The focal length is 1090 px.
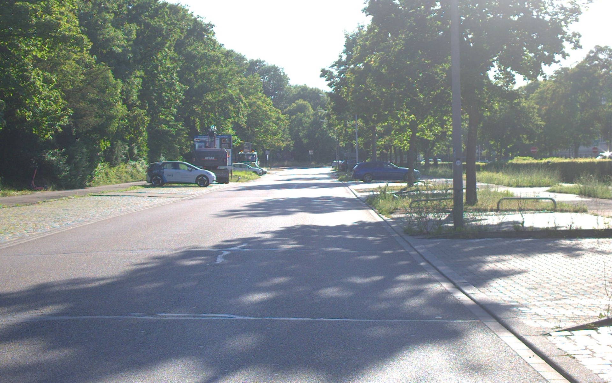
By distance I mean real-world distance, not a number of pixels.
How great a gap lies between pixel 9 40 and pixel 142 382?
4044cm

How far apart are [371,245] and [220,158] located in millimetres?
59220

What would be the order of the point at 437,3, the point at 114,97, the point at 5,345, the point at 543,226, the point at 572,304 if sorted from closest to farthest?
the point at 5,345 → the point at 572,304 → the point at 543,226 → the point at 437,3 → the point at 114,97

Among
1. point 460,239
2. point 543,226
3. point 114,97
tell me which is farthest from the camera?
point 114,97

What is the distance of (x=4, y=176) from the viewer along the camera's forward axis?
52481mm

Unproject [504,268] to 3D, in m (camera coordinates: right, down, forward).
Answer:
(2.77, 1.11, 15.09)

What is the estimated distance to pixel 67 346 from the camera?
29.2ft

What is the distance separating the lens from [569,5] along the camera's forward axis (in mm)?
31085

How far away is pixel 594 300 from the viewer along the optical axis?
1155cm

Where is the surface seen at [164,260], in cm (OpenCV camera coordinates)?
(-206, 108, 1618)

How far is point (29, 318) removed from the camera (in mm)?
10660

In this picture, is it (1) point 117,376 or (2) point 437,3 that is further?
(2) point 437,3

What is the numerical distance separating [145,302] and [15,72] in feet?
113

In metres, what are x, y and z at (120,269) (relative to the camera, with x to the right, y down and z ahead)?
(-2.56, 1.12, 15.19)

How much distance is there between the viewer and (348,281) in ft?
44.4

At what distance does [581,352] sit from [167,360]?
3231mm

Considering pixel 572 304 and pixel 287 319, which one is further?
pixel 572 304

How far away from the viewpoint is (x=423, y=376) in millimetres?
7721

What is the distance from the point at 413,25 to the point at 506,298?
66.9 ft

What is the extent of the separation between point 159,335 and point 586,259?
8.28 metres

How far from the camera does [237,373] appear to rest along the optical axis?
307 inches

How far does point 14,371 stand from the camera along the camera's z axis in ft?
25.9
